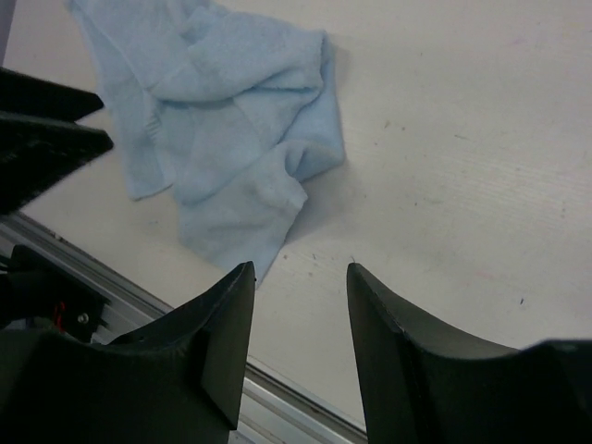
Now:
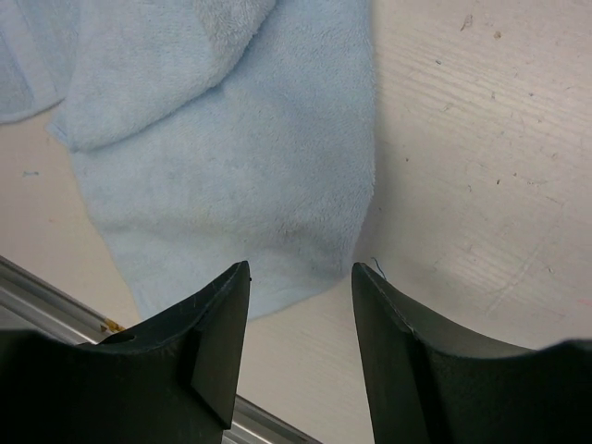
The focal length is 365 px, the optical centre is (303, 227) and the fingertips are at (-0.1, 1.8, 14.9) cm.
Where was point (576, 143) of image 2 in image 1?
[453, 178]
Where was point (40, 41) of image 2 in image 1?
[172, 150]
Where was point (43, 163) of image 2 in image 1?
[163, 217]
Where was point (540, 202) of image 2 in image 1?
[440, 213]
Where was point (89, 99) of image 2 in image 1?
[194, 176]
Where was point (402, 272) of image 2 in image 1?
[369, 263]
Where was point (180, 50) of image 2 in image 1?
[244, 146]
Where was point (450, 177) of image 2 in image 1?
[390, 203]
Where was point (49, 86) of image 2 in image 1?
[173, 173]
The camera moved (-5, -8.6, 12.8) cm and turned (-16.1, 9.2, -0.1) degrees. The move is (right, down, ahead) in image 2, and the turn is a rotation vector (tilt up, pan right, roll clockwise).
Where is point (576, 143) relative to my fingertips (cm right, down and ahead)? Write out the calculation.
Same point in image 1: (453, 178)
Lens distortion: small
Without the rotation = (453, 178) rotated by (16.1, -9.2, 0.1) degrees = (397, 72)
Shift in x = 397 − 576 = -179 px
Pixels from centre = 397 − 303 = 94 px
Depth = (focal length × move right − pixels from centre × move ahead) / shift = (365 × (-5) − 94 × 12.8) / (-179) = (-1825 − 1203.2) / (-179) = -3028.2 / (-179) = 16.9 cm
Right of the camera ≈ 12.8 cm
Down from the camera ≈ -4.0 cm
Offset = (right, down, depth) − fingertips = (12.8, -4.0, 16.9) − (-0.1, 1.8, 14.9) = (12.9, -5.8, 2.0) cm
Between the fingers? no
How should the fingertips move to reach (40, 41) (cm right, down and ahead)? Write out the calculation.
Same point in image 1: (172, 150)
Lens distortion: too large to triangulate
Estimated depth ≈ 23.1 cm
Right of the camera ≈ -16.9 cm
Down from the camera ≈ -12.0 cm
Offset = (right, down, depth) − fingertips = (-16.9, -12.0, 23.1) − (-0.1, 1.8, 14.9) = (-16.8, -13.8, 8.2) cm
Between the fingers? no
